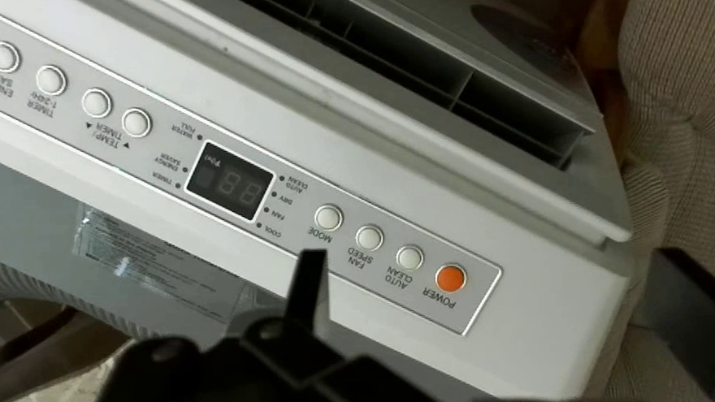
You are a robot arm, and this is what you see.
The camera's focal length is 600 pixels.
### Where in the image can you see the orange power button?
(x=450, y=279)

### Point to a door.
door not found

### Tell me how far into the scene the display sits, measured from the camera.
32.7 cm

